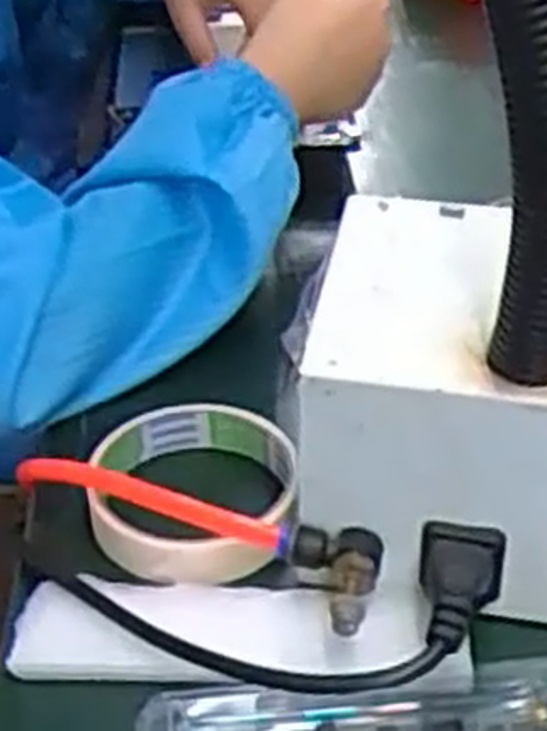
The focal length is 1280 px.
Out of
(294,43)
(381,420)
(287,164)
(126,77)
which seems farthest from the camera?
(126,77)

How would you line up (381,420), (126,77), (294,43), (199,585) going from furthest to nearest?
1. (126,77)
2. (294,43)
3. (199,585)
4. (381,420)

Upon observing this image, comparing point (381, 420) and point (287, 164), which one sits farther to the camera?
point (287, 164)

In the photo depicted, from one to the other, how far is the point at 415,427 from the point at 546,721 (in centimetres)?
10.7

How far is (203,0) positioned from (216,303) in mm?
282

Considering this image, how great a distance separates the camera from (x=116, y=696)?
459 millimetres

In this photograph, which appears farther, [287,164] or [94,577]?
[287,164]

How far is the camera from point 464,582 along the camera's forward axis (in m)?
0.450

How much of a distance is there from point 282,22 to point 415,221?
0.215m

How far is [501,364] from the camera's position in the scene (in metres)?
0.442

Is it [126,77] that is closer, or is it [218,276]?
[218,276]

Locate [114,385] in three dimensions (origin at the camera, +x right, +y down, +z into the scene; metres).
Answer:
(-0.074, 0.009, 0.593)

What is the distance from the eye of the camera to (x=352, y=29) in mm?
683

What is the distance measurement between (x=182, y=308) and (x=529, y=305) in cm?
20.7

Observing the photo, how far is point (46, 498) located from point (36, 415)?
0.062 metres

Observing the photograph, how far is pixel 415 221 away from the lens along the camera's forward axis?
527mm

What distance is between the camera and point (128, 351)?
23.12 inches

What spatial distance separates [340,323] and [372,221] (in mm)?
79

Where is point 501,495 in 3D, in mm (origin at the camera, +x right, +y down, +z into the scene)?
(79, 45, 455)

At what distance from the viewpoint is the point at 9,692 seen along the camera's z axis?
468 mm

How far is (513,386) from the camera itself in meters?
0.435

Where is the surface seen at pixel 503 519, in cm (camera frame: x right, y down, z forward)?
(8.1, 5.4, 46.1)

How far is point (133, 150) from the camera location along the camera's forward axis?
0.611 metres
